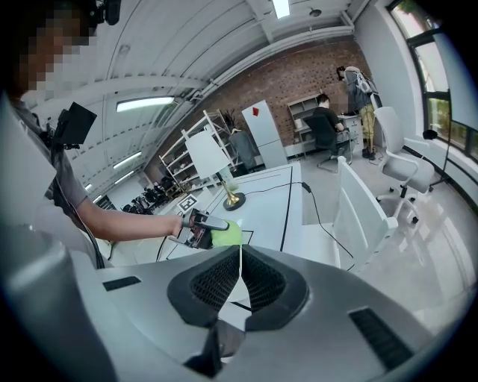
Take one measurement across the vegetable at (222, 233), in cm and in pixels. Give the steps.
Real size ~ 8.4 cm
Edges: (211, 233), (242, 234)
Size in the image = sqrt((242 - 211)**2 + (234 - 233)**2) = 31 px
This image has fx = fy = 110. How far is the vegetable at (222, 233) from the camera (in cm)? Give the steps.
Depth = focal length * real size / size in the image = 110 * 8.4 / 31 = 29.8 cm
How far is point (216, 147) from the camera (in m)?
0.449
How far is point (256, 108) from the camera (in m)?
1.900
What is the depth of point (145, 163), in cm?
508.0
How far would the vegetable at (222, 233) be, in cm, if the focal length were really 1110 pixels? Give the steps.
Depth = focal length * real size / size in the image = 1110 * 8.4 / 31 = 300.8 cm
